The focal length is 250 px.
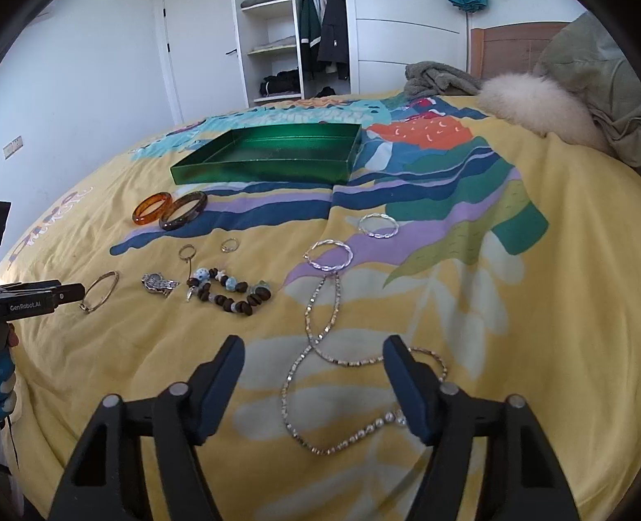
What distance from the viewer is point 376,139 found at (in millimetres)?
406

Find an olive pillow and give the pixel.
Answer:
[605, 85]

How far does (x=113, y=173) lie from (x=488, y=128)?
3.123 ft

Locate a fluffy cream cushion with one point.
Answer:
[535,105]

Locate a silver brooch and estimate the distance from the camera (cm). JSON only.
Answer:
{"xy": [157, 282], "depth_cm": 21.2}

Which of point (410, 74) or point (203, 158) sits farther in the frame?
point (410, 74)

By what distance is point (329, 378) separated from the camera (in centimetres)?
13.6

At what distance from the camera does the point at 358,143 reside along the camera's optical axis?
0.390 meters

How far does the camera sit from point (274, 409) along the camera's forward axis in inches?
4.91

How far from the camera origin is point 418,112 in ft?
1.816

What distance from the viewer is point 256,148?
1.503 ft

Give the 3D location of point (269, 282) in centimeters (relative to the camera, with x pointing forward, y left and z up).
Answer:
(19.8, 4.1, -1.8)

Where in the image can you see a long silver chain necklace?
(313,345)

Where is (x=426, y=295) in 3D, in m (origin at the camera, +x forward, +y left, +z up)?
(0.171, -0.077, -0.025)

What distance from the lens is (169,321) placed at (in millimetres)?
174

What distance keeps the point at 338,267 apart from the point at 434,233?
103mm

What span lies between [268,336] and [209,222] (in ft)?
0.590

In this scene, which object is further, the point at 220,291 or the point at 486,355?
the point at 220,291

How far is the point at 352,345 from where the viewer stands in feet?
0.496

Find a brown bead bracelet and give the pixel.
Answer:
(231, 292)

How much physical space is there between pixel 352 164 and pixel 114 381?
377 mm

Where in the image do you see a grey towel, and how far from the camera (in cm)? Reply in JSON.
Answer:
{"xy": [437, 83], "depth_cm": 58.3}

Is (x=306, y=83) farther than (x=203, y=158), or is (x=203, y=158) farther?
(x=306, y=83)
